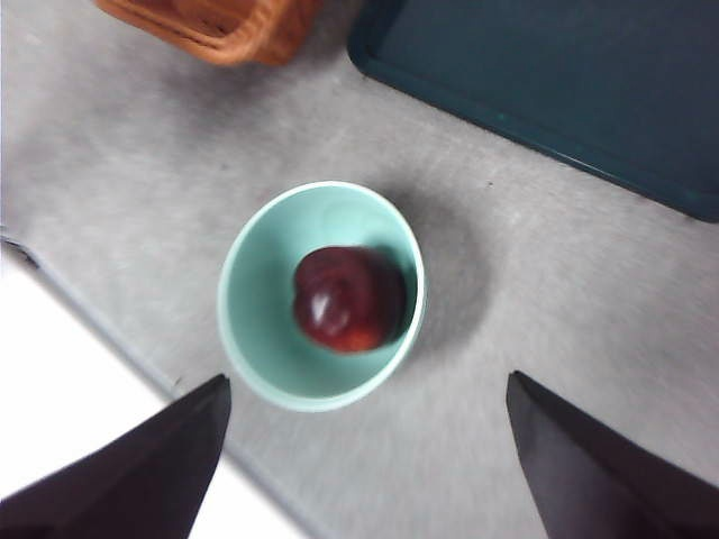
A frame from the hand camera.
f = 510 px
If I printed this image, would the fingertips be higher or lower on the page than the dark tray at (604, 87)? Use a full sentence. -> The fingertips are lower in the image.
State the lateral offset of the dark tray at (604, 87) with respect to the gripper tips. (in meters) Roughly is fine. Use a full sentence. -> Taken left-right from the claw, the dark tray at (604, 87) is located 0.13 m right.
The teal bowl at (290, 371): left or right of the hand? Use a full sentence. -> To grasp the teal bowl at (290, 371), the jaws have to slide left.
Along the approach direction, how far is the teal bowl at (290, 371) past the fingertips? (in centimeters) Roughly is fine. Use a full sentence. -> In the gripper's forward direction, the gap from the tips to the teal bowl at (290, 371) measures 15 cm.
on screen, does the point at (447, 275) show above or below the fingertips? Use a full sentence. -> In the picture, the point at (447, 275) is above the fingertips.
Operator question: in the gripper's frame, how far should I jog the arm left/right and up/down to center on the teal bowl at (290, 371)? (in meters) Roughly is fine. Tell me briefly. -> Go 0.05 m left and 0.09 m down.
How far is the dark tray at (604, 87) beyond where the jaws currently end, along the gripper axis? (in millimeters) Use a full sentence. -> Looking down the gripper's axis, the fingertips are behind the dark tray at (604, 87) by 195 mm.
